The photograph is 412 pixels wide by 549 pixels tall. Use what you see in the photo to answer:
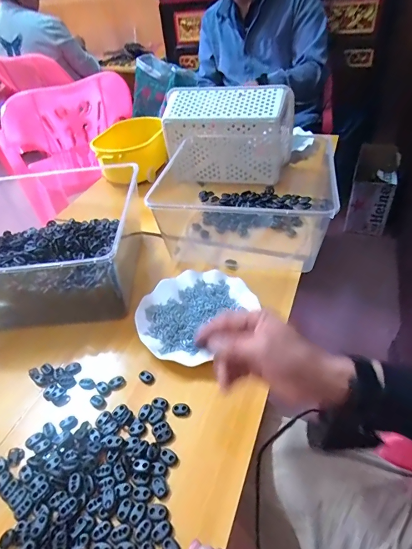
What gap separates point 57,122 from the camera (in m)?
1.164

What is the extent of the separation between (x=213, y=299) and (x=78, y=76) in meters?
1.708

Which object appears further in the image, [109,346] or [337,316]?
[337,316]

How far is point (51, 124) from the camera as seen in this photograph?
3.803 feet

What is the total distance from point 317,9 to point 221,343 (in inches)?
46.32

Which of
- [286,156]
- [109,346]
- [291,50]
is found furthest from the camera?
[291,50]

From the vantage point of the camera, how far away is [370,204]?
1.421 meters

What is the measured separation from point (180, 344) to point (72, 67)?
177.9 centimetres

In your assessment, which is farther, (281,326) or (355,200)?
(355,200)

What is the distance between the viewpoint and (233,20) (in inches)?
47.50

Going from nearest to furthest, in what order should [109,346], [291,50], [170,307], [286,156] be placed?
1. [170,307]
2. [109,346]
3. [286,156]
4. [291,50]

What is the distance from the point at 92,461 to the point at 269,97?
2.480 feet

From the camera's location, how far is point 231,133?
754mm

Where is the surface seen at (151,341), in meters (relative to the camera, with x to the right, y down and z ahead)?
(-0.079, 0.098, 0.505)

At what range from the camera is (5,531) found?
0.361 meters

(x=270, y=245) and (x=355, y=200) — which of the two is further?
(x=355, y=200)

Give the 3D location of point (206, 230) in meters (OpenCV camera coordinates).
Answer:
(0.000, -0.093, 0.728)

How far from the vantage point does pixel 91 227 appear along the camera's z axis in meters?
0.650

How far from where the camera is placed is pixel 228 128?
0.748 m

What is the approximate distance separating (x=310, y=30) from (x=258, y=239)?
0.827m

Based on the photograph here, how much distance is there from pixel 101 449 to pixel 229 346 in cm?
20.7

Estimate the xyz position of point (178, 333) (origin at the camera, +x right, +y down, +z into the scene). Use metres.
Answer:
(-0.042, 0.088, 0.516)

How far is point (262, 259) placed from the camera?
63.9cm
